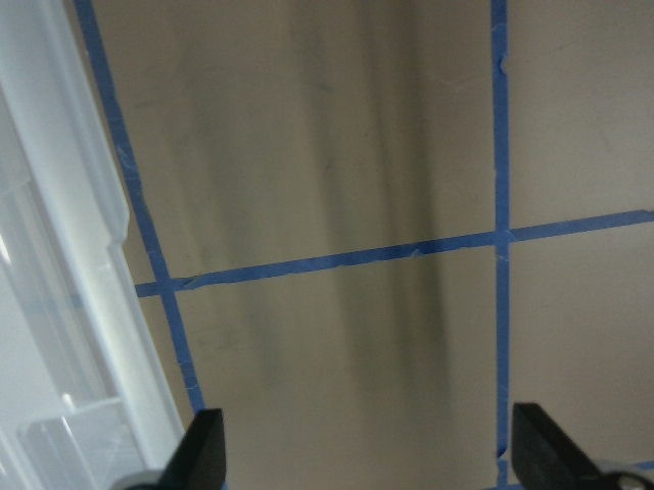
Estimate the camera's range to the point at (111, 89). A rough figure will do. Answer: I'd say 11 inches.
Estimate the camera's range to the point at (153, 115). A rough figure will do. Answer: I'd say 11 inches.
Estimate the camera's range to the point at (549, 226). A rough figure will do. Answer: I'd say 13 inches.
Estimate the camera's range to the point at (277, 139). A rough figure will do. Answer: I'd say 12 inches.
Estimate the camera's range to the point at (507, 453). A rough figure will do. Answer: I'd say 16 inches.
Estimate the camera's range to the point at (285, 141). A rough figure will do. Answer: I'd say 12 inches.
